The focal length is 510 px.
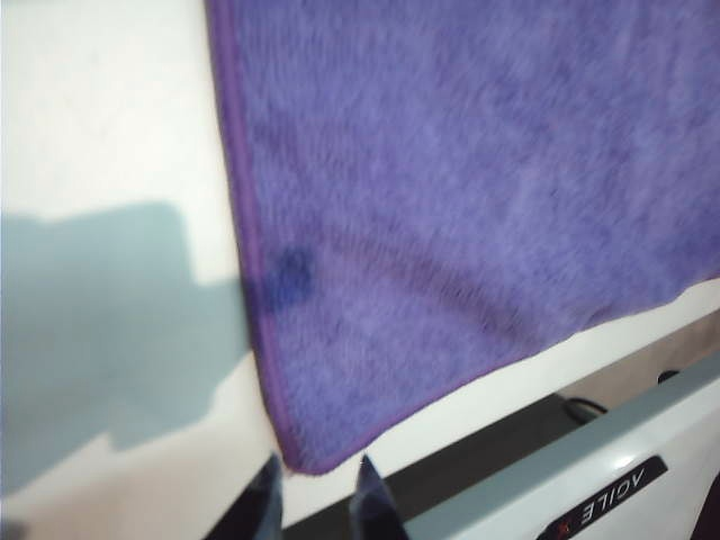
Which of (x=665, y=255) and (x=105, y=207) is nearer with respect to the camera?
(x=105, y=207)

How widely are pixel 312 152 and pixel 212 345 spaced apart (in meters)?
0.06

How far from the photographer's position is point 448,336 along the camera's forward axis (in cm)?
18.8

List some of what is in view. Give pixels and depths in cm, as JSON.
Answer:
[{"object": "cloth", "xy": [473, 191], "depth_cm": 16.6}]

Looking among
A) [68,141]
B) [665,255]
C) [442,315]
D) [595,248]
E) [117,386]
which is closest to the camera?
[68,141]

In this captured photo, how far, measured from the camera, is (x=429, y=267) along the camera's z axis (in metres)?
0.17

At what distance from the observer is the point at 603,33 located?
0.572ft

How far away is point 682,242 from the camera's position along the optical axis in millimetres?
253

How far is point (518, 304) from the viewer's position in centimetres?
20.0

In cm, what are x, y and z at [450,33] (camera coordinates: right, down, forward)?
(2.1, -6.2, 13.3)

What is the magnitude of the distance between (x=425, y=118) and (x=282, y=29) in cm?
4.7

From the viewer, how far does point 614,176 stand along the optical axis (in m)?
0.21

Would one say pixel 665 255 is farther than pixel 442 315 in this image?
Yes

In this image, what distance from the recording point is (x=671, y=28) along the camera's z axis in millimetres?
193

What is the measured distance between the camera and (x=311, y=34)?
0.376 feet

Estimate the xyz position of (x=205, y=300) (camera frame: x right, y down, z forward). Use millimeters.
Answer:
(-43, 8, 133)

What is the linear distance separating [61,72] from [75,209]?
1.09 inches

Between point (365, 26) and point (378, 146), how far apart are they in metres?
0.03
